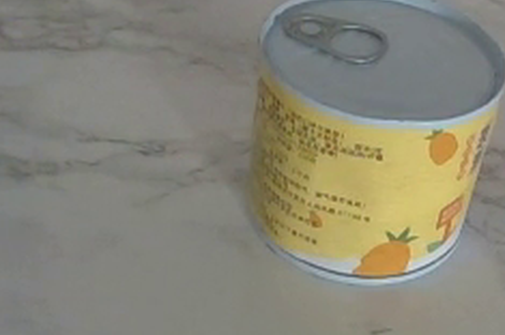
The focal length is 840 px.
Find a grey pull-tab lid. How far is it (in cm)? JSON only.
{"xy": [411, 56], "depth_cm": 25.4}
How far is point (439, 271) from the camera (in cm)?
26.8
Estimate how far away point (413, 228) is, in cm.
25.0
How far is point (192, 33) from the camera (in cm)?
36.2
